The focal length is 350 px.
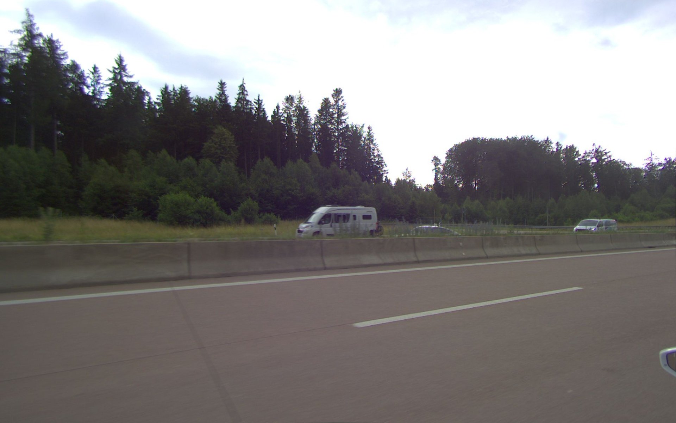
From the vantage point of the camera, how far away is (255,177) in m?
66.4

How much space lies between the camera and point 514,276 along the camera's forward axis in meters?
8.67

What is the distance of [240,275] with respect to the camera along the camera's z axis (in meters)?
8.27

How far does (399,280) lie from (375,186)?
68.4m

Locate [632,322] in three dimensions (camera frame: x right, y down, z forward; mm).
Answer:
(4270, 1519, 5074)

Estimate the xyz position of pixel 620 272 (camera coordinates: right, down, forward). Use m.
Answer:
(7.77, 1.56, 9.61)

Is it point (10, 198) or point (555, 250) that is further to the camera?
point (10, 198)

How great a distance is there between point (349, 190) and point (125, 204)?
3542 centimetres

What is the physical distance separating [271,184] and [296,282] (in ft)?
176

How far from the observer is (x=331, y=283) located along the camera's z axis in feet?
24.6

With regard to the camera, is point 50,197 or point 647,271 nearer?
point 647,271

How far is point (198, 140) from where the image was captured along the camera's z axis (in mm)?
78088

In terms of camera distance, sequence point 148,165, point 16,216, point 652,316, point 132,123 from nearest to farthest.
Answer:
1. point 652,316
2. point 16,216
3. point 148,165
4. point 132,123

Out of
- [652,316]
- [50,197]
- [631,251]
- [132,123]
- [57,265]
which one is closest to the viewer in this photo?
[652,316]

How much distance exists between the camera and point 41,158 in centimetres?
4803

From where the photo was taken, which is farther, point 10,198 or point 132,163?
point 132,163

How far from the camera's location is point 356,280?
26.1 feet

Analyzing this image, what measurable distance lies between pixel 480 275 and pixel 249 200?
4008cm

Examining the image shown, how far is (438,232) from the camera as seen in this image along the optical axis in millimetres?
12742

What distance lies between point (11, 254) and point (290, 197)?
5221 centimetres

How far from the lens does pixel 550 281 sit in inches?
317

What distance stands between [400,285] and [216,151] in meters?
69.8

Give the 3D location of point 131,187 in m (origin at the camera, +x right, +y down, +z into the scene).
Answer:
(-30.18, -3.67, 50.11)
